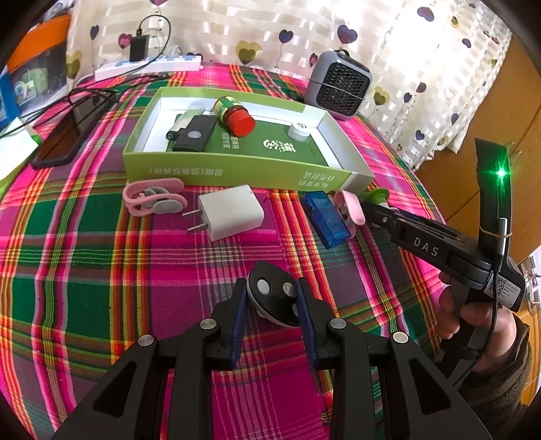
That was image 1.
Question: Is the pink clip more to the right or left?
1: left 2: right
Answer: 1

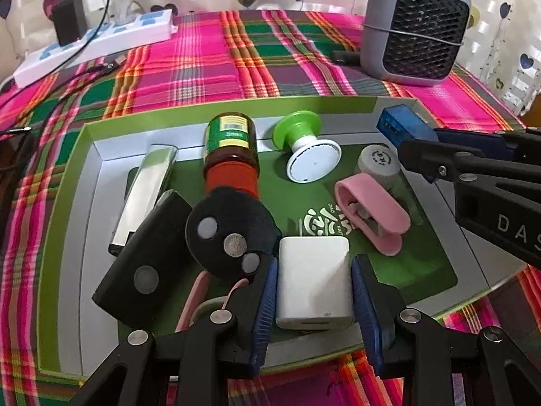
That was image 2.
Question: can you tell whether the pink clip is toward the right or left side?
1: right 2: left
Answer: 1

